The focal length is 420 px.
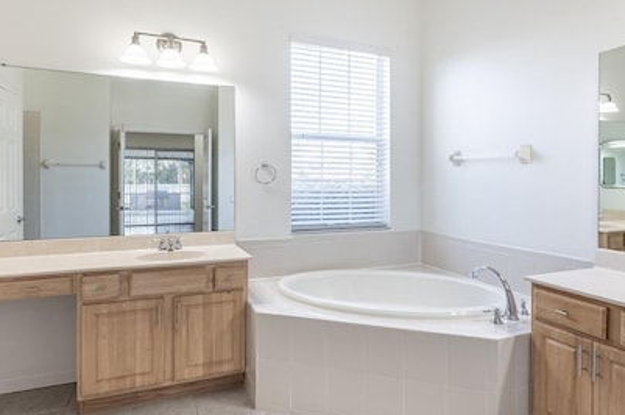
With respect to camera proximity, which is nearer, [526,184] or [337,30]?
[526,184]

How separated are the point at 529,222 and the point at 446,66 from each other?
1407 millimetres

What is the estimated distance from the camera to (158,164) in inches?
114

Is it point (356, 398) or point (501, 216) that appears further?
point (501, 216)

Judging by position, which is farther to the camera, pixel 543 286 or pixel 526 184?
pixel 526 184

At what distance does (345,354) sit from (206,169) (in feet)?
5.15

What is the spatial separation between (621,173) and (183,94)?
2675mm

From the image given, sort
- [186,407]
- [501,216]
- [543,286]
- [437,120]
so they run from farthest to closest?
[437,120], [501,216], [186,407], [543,286]

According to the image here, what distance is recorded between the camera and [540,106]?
258 centimetres

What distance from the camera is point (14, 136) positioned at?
8.27 feet

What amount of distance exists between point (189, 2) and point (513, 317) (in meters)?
2.83

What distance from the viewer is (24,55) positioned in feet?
8.09

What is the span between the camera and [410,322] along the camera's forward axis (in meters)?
2.25

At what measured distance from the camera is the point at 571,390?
6.32 ft

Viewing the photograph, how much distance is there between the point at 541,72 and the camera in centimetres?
255

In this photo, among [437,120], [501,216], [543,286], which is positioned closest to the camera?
[543,286]

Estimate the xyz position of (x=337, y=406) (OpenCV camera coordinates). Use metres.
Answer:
(0.13, 1.05, 2.32)

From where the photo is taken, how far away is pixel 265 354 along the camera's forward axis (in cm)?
240

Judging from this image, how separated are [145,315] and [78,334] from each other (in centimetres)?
34

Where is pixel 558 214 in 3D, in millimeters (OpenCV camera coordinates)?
(1459, 34, 2503)

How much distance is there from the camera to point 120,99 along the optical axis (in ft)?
8.97

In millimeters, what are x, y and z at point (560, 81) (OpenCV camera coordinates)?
(1471, -751, 2447)

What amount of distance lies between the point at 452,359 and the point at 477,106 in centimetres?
182
